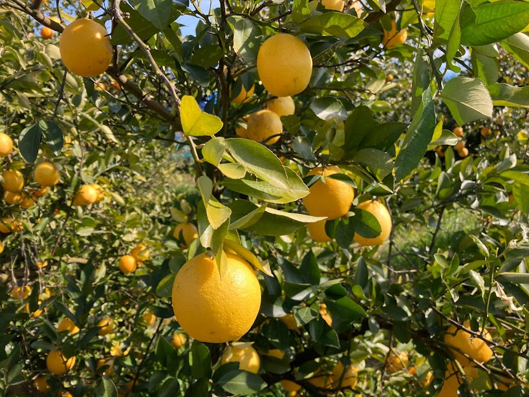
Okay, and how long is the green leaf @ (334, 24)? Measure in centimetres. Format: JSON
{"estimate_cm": 7.4}

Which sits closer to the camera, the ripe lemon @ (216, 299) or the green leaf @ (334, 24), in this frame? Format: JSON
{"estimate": "ripe lemon"}

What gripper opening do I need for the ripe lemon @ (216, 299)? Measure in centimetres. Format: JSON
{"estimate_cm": 8.1}

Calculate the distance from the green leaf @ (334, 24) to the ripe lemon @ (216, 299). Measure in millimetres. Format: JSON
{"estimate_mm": 323}

